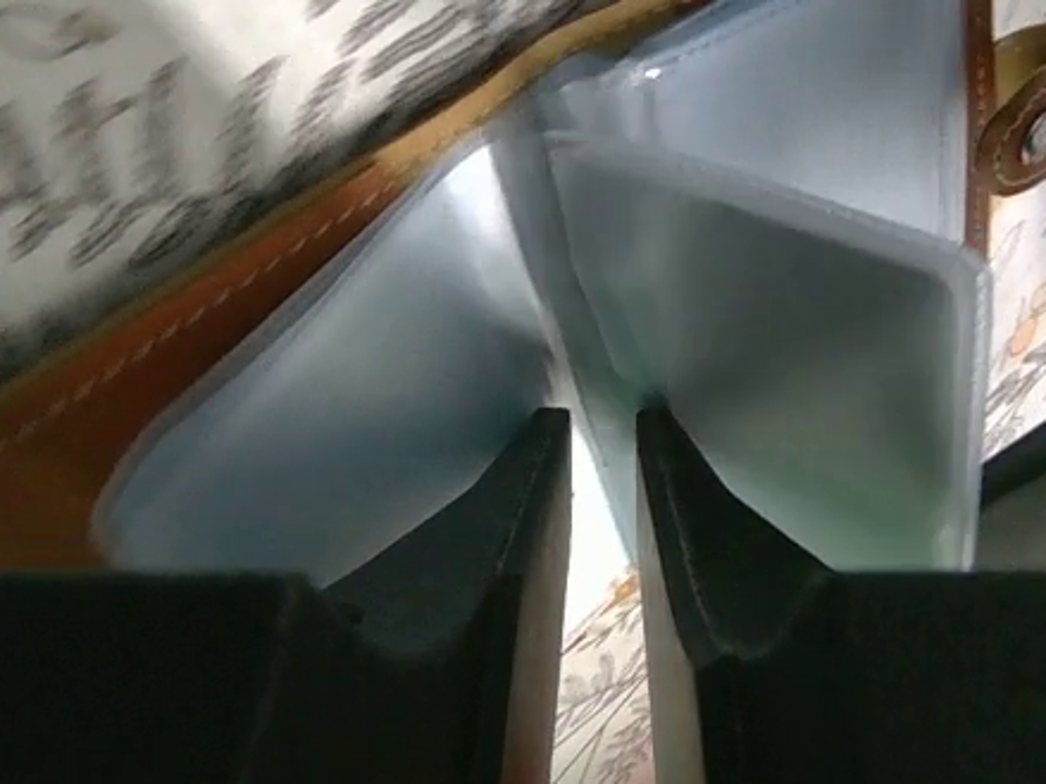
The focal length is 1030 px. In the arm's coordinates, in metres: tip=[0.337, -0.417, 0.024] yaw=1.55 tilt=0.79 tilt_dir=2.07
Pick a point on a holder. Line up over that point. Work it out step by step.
Holder: at (82, 444)
Where the gripper would land: (569, 391)
Error right in the picture ≈ -0.065 m
Error up in the picture ≈ 0.025 m (as if seen from straight overhead; perspective puts the point's pixel below the landing spot)
Picture right, in the arm's axes = (cos(yaw), sin(yaw)) = (cos(1.55), sin(1.55)) = (0.021, 1.000)
Picture up, in the arm's axes = (-sin(yaw), cos(yaw)) = (-1.000, 0.021)
Move = error right × picture right + error up × picture up = -0.065 × (0.021, 1.000) + 0.025 × (-1.000, 0.021) = (-0.026, -0.064) m
New position = tip + move = (0.337, -0.417) + (-0.026, -0.064) = (0.311, -0.481) m
Length of the move = √((-0.026)² + (-0.064)²) = 0.069 m
Lined up before the move (within 0.02 m)? 0.069 ≥ 0.02, so no
